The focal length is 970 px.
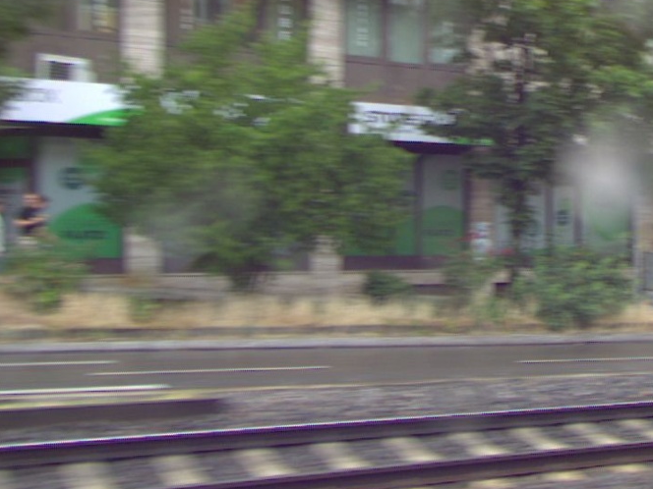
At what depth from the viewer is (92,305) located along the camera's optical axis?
48.8ft

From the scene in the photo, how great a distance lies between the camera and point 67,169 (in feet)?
66.1

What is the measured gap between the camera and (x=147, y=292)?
1558cm

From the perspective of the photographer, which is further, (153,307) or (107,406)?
(153,307)

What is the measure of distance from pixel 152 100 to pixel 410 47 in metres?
9.80

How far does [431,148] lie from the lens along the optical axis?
2300cm

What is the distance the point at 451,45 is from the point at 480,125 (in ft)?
11.7

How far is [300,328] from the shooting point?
15771 mm

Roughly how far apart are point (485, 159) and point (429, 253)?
437 centimetres

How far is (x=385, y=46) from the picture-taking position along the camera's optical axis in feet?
73.8

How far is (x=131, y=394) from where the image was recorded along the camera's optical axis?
8341mm

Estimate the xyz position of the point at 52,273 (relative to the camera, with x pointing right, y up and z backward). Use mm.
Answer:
(-4124, -428, -15457)

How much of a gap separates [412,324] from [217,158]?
168 inches

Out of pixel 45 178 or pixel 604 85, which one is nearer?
pixel 604 85

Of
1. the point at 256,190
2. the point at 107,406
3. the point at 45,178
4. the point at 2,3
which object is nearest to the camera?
the point at 107,406

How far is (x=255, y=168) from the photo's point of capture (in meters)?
15.7

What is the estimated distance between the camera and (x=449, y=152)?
23174 mm

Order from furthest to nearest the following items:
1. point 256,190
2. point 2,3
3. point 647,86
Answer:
point 647,86
point 256,190
point 2,3

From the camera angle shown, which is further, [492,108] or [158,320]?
[492,108]

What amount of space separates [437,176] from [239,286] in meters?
8.44

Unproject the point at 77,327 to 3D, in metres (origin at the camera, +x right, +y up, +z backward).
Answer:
(-3.53, -1.16, -14.46)

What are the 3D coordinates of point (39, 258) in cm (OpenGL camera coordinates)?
(-433, -23, -1550)

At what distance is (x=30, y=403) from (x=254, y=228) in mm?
7954
